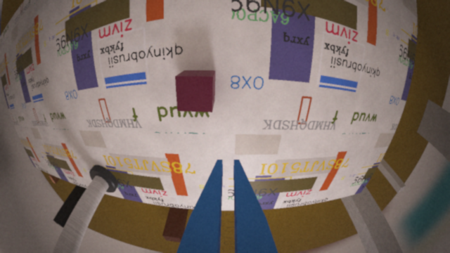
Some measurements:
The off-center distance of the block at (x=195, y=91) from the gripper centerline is 3.9 cm left.
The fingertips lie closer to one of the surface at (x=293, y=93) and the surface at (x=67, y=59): the surface at (x=293, y=93).
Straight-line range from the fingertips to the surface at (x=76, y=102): 34.7 cm.
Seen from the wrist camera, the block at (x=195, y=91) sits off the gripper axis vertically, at 3.0 cm up.
